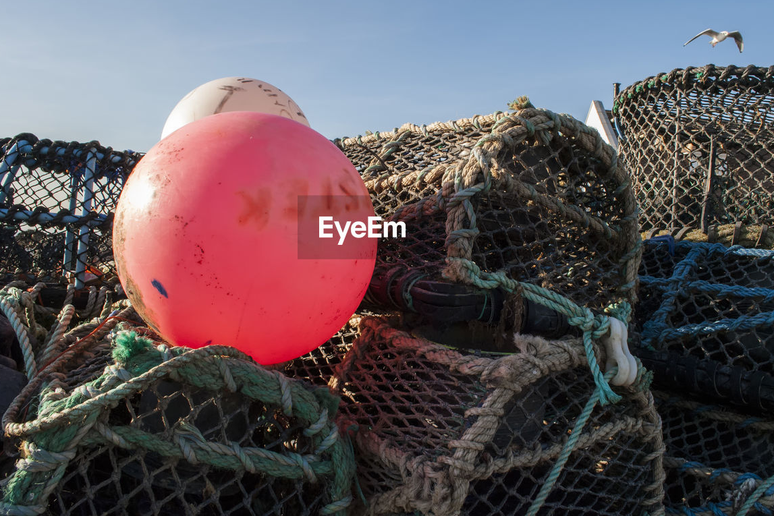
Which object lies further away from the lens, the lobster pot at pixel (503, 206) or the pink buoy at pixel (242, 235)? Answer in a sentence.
The more distant is the lobster pot.
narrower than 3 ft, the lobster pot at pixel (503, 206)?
yes
